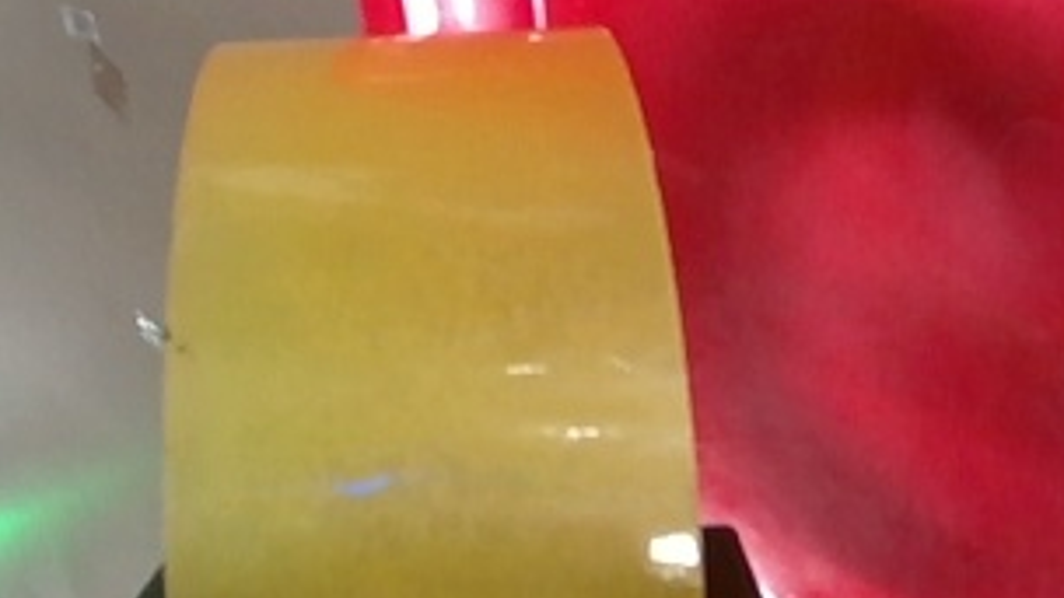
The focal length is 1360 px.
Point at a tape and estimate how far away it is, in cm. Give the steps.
Position in the image: (435, 592)
Endpoints: (170, 498), (691, 475)
Span in pixels = sqrt((691 - 170)**2 + (498 - 475)**2) = 522 px
True span ~ 4.6 cm
Distance from the camera = focal length * true span / span in pixels = 1360 * 4.6 / 522 = 12.0 cm
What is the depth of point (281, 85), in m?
0.148
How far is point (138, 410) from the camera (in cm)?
58.9
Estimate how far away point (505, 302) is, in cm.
12.6
